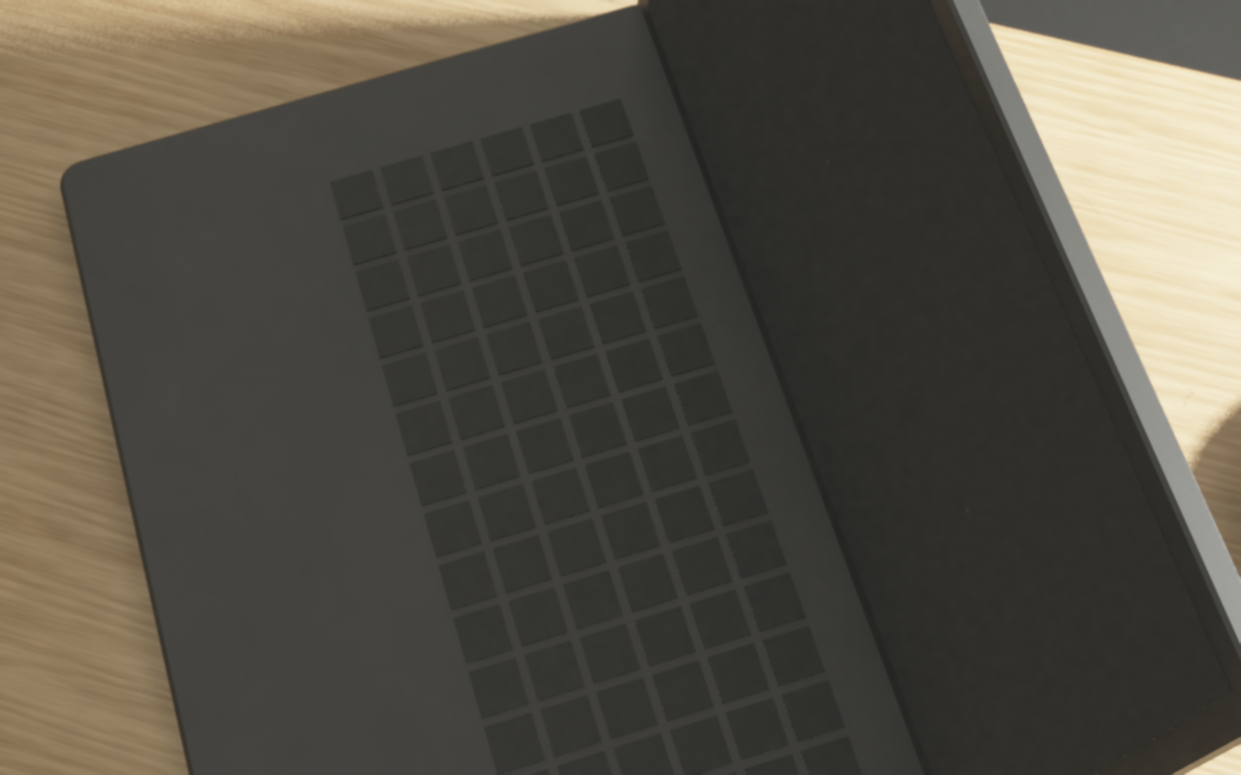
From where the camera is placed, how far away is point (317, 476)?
0.63m

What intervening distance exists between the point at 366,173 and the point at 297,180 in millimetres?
26

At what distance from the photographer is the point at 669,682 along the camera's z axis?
59.8cm

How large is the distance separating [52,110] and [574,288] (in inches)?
8.56

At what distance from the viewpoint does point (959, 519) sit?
1.684 feet

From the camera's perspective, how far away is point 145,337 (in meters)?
0.65

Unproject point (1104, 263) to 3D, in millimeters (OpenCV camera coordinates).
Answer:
(174, -44, 661)

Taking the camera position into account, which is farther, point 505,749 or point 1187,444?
point 1187,444

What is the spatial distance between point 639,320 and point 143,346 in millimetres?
176

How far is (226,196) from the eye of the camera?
2.198ft

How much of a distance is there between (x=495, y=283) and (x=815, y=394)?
12.6 cm

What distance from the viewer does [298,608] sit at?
61.2 cm

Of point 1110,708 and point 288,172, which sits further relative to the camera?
point 288,172

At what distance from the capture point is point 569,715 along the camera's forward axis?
1.951ft

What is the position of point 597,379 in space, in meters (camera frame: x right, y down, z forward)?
(-0.008, -0.003, 0.637)

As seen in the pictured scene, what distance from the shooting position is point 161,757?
607mm
